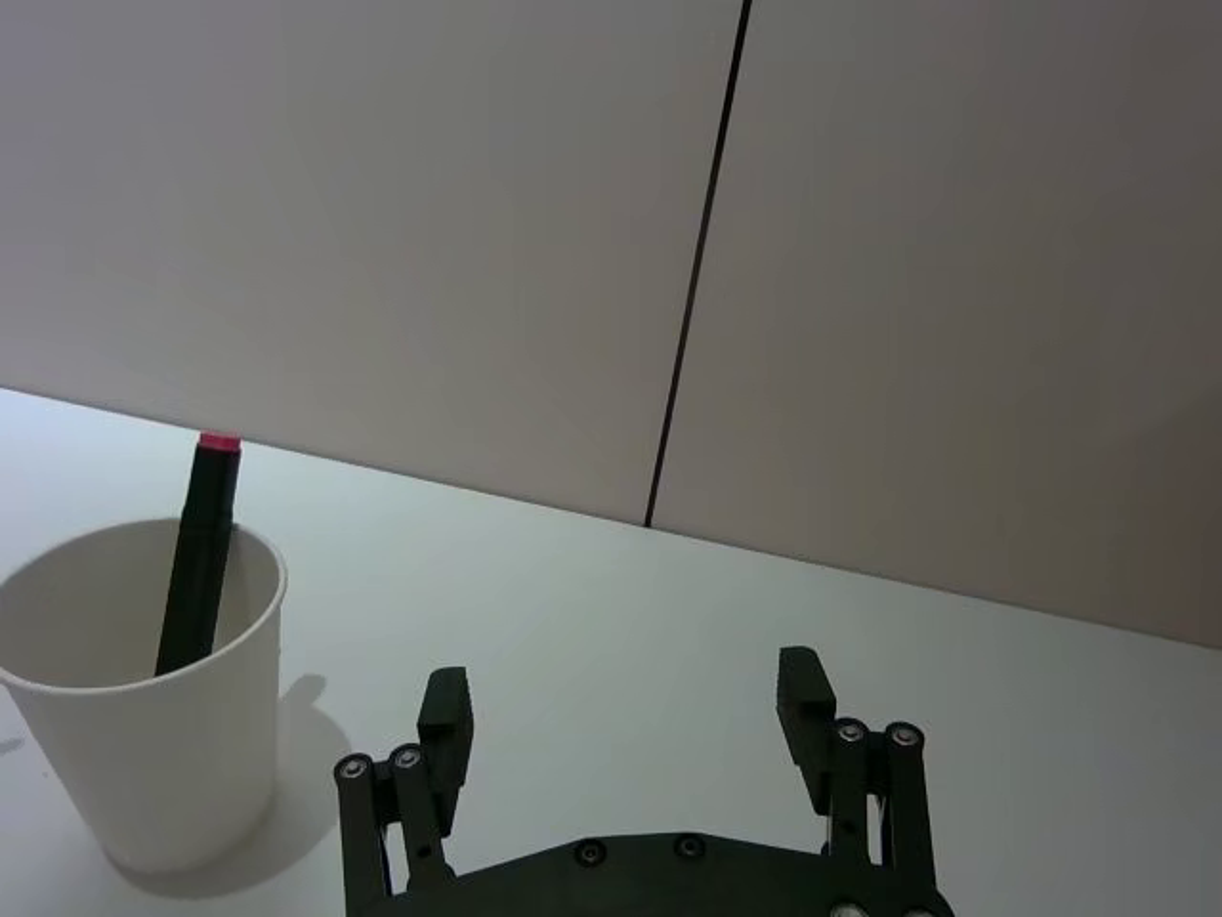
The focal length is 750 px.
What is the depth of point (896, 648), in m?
0.51
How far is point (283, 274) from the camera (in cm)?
53.9
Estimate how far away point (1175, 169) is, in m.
0.42
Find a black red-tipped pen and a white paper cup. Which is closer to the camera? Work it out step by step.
Black red-tipped pen: pixel (197, 547), depth: about 30.6 cm
White paper cup: pixel (144, 690), depth: about 25.4 cm
Comparison: 25.4 < 30.6
Closer to the camera: white paper cup
